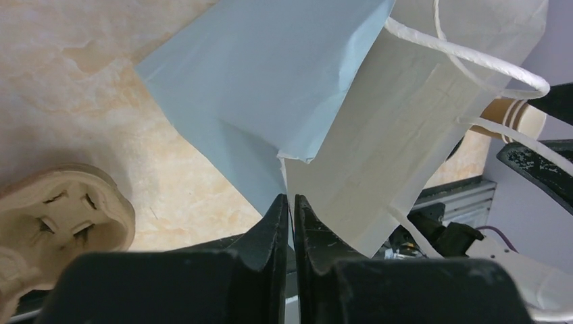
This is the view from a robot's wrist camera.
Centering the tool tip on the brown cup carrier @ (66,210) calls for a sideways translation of 22.8 cm to the left.
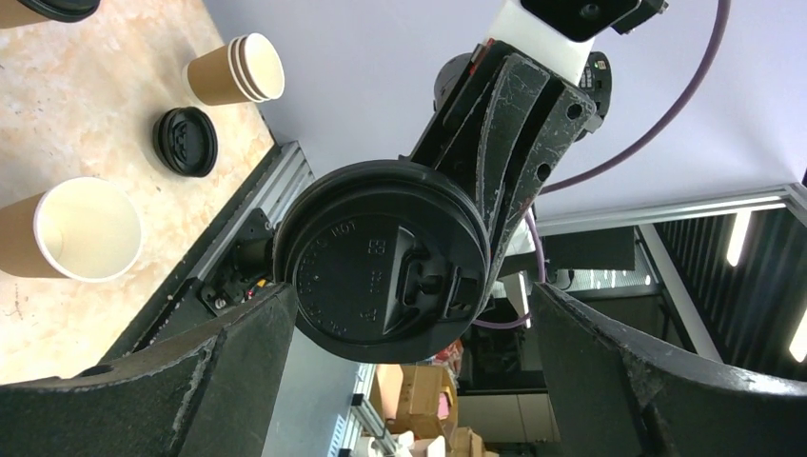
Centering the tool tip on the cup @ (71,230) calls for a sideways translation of 33.4 cm to the left.
